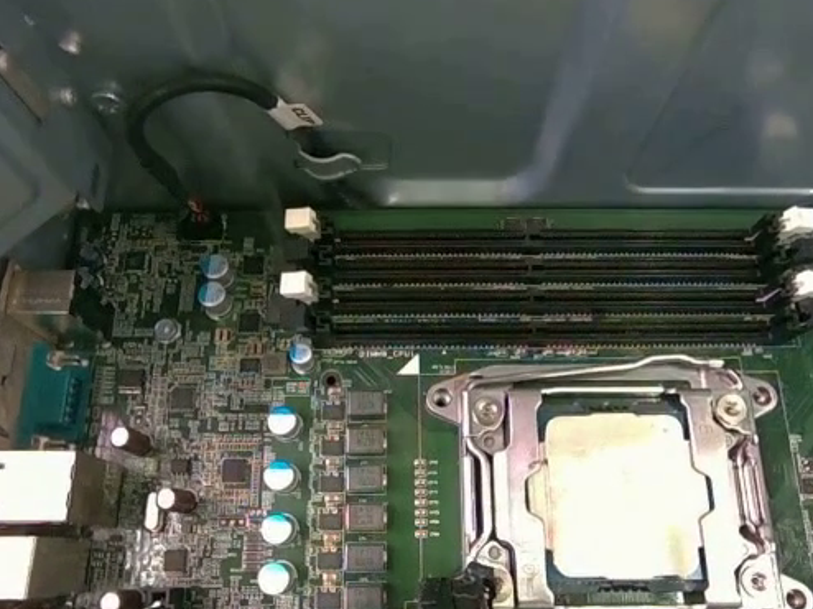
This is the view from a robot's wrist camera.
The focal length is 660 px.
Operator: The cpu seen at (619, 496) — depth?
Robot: 17.5 centimetres.
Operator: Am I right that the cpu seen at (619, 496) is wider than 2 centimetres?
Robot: Yes.
